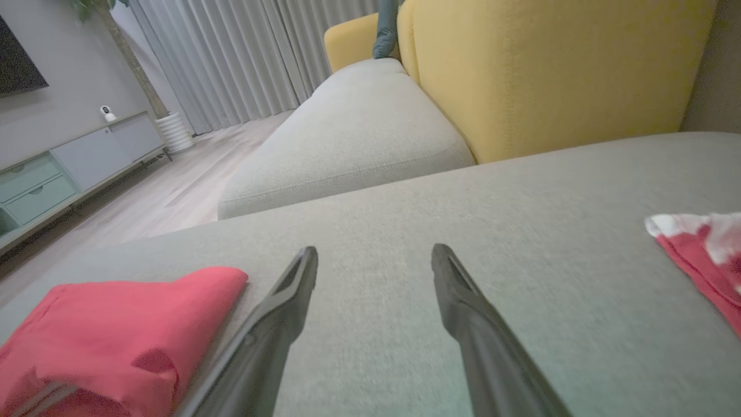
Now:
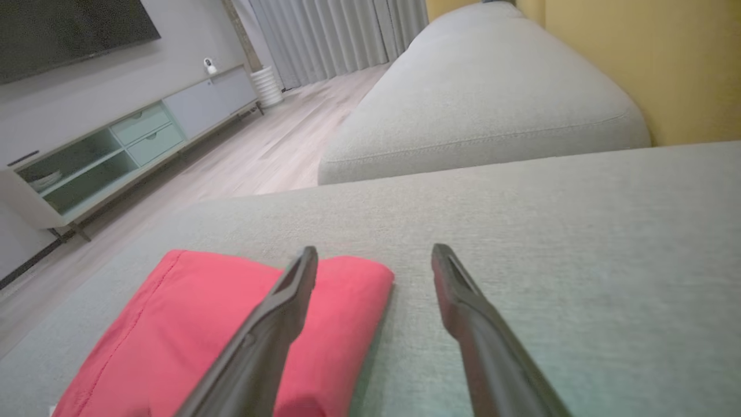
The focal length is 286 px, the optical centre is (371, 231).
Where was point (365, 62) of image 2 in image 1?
[278, 108]
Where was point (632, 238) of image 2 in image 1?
[403, 228]
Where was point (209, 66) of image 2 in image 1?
[107, 113]
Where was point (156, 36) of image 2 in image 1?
[42, 84]
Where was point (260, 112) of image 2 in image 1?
[168, 158]
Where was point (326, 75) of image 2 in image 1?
[240, 120]
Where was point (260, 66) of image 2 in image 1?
[166, 112]
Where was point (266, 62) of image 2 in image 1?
[172, 109]
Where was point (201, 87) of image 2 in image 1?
[97, 136]
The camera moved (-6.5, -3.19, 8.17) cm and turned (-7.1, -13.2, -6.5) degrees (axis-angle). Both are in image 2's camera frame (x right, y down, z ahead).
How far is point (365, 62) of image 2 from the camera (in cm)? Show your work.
In image 1: (278, 108)
Lens distortion: small
Without the rotation = (278, 108) rotated by (7.1, 13.2, 6.5) degrees = (360, 63)
Shift in x = 360 - 365 = -5 px, too small to triangulate
Estimated depth ≈ 334.9 cm
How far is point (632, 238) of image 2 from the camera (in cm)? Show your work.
In image 1: (403, 228)
Lens distortion: too large to triangulate
Estimated depth ≈ 16.7 cm
